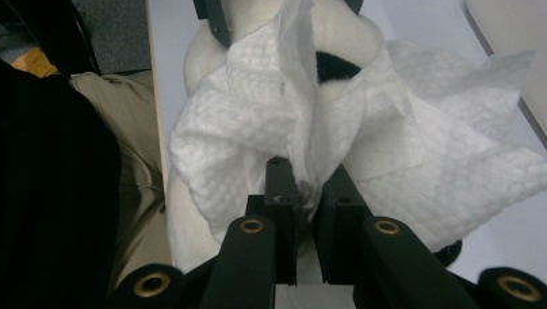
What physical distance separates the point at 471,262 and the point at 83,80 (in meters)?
0.463

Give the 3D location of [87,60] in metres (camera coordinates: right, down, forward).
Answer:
(-0.331, -0.168, 0.519)

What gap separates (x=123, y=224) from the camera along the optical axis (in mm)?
337

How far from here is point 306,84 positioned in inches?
3.91

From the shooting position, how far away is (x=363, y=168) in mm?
119

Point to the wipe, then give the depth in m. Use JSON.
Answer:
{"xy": [249, 122], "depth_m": 0.099}

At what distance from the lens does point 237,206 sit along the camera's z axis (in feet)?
0.359

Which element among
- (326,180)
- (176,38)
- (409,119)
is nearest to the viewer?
(326,180)

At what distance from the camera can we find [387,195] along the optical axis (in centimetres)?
11.0

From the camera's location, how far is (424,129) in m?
0.112

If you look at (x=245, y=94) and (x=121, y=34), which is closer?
(x=245, y=94)

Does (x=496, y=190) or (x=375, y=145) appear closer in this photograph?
(x=496, y=190)

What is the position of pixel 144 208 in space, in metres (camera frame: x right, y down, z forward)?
(-0.158, 0.065, 0.357)

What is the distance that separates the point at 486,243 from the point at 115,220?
352 millimetres

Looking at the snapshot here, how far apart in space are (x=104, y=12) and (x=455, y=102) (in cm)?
146.6

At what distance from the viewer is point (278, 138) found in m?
0.104

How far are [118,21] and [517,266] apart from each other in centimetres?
143.0

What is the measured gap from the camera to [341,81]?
0.429 feet

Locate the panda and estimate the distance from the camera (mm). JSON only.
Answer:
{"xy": [351, 31], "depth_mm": 162}
